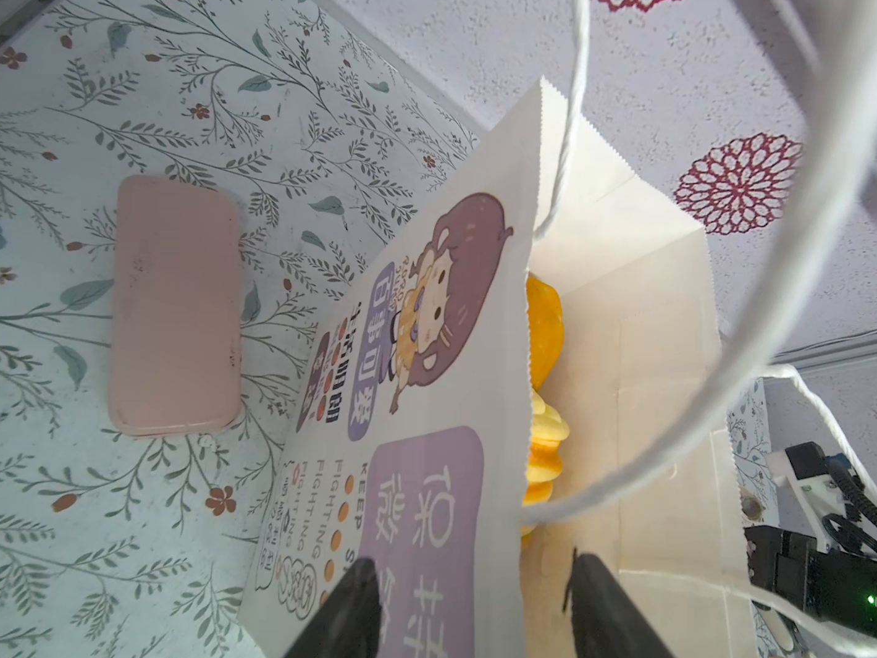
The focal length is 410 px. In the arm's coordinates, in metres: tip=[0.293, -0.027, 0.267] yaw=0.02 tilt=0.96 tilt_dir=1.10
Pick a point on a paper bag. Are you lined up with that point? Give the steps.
Paper bag: pixel (398, 486)
Going straight down, the gripper lands at: (467, 579)
Offset right in the image: about 0.003 m
Offset up in the image: about 0.021 m
Image right, in the arm's axes = (cos(yaw), sin(yaw)) = (cos(0.02), sin(0.02)) = (1.000, 0.020)
Image up, in the arm's axes = (-sin(yaw), cos(yaw)) = (-0.020, 1.000)
Move = offset right * image right + offset up * image up = 0.003 * (1.000, 0.020) + 0.021 * (-0.020, 1.000) = (0.003, 0.021) m
Goal = tip + move = (0.293, -0.027) + (0.003, 0.021) = (0.296, -0.006) m
Distance to move = sqrt(0.003^2 + 0.021^2) = 0.021 m
Lined up (within 0.02 m)? 0.021 >= 0.02, so no
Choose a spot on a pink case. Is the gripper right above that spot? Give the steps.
Pink case: pixel (176, 301)
Going straight down, the gripper lands at: (467, 579)
Offset right in the image: about -0.082 m
Offset up in the image: about 0.135 m
Image right, in the arm's axes = (cos(yaw), sin(yaw)) = (cos(0.02), sin(0.02)) = (1.000, 0.020)
Image up, in the arm's axes = (-sin(yaw), cos(yaw)) = (-0.020, 1.000)
Move = offset right * image right + offset up * image up = -0.082 * (1.000, 0.020) + 0.135 * (-0.020, 1.000) = (-0.085, 0.133) m
Goal = tip + move = (0.293, -0.027) + (-0.085, 0.133) = (0.208, 0.106) m
Distance to move = sqrt((-0.085)^2 + 0.133^2) = 0.158 m
Lined up (within 0.02 m)? 0.158 >= 0.02, so no
